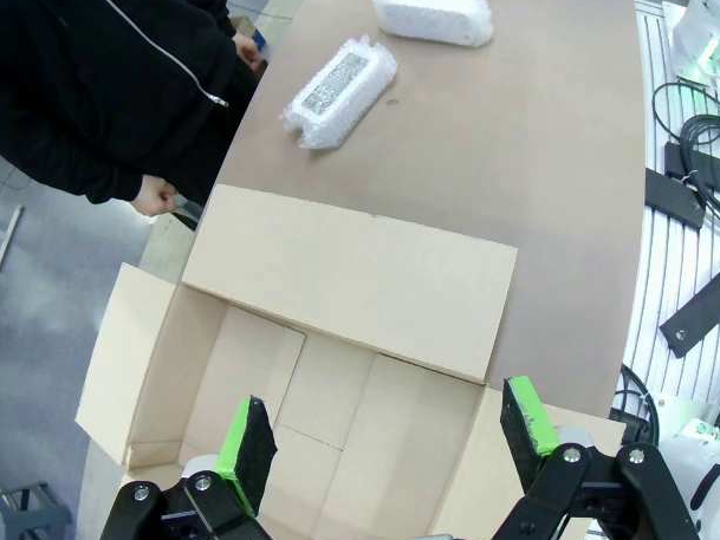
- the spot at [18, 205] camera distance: 92 in
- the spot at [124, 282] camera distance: 19 in
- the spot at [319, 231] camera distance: 17 in
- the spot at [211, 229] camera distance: 18 in
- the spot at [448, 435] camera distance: 17 in
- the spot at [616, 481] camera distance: 3 in
